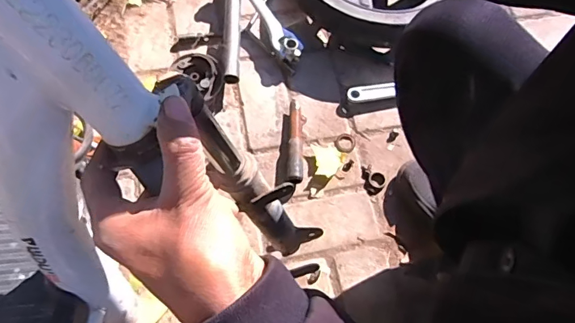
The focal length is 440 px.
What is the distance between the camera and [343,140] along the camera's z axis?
0.81m

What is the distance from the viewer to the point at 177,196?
23.5 centimetres

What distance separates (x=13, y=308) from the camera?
404mm

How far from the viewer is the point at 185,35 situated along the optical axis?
85.5 centimetres

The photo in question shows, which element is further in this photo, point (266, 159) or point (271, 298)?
point (266, 159)

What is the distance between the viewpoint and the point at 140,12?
89.4cm

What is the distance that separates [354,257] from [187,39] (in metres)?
0.53

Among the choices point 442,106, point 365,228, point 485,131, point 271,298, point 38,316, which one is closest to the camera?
point 271,298

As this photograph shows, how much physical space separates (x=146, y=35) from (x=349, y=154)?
0.47m

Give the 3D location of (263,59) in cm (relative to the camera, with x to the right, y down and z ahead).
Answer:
(-4.7, -19.9, 85.5)

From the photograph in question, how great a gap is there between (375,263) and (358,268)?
3.0 centimetres

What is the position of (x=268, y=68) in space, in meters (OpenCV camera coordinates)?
(-0.037, -0.181, 0.850)

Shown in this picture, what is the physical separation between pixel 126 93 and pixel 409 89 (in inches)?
12.30

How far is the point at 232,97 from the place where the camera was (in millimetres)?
828

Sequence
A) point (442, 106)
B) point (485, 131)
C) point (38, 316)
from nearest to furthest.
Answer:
1. point (485, 131)
2. point (38, 316)
3. point (442, 106)

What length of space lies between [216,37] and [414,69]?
0.52 m

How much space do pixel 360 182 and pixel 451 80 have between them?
36.2cm

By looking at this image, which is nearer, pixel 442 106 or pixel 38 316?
pixel 38 316

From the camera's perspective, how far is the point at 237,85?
83.4 cm

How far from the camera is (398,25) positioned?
808mm

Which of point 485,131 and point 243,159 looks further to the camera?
point 243,159

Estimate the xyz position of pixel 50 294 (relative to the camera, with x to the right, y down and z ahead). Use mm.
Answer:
(-219, 122, 404)

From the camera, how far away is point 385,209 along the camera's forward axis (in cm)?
76.2
